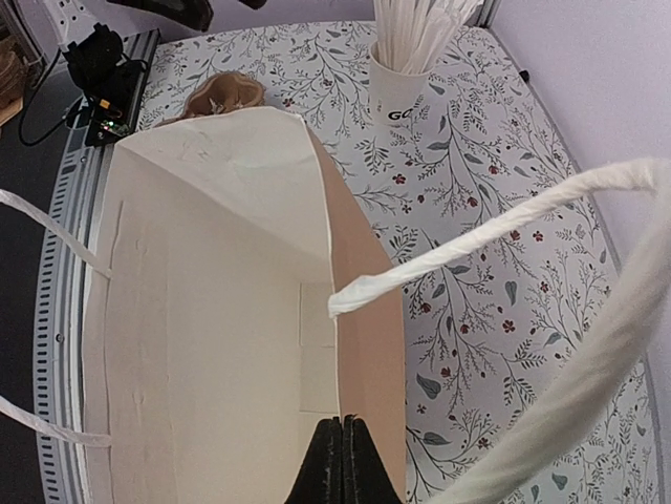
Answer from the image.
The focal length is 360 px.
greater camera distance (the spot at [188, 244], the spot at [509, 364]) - the spot at [509, 364]
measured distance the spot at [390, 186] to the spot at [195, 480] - 0.393 m
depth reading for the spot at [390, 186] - 0.458 m
